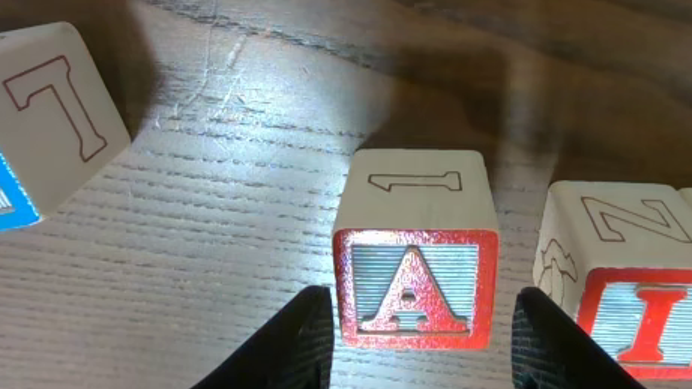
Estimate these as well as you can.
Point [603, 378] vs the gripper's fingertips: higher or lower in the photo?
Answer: lower
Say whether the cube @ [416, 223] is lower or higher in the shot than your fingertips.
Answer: higher
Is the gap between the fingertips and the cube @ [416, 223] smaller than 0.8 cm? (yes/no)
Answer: no
